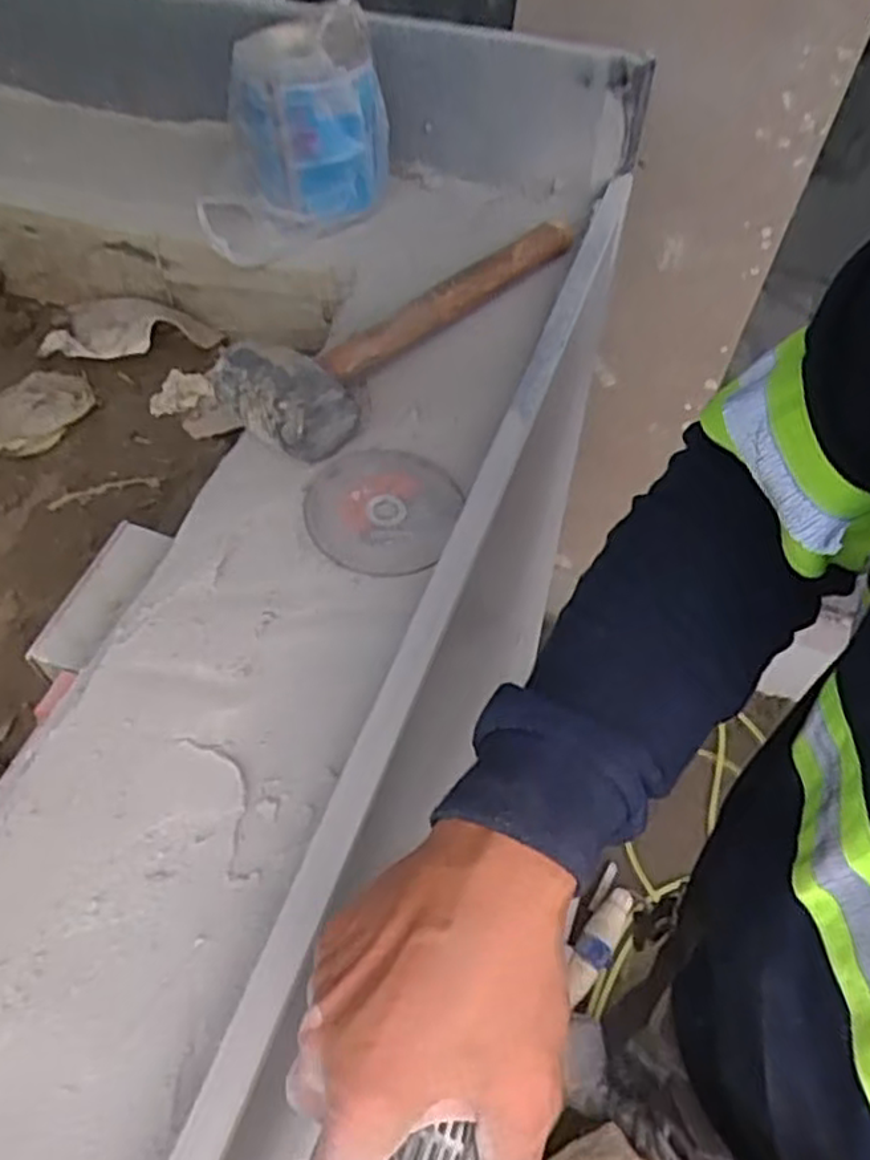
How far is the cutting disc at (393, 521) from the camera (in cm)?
54.4
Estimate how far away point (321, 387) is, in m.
0.597
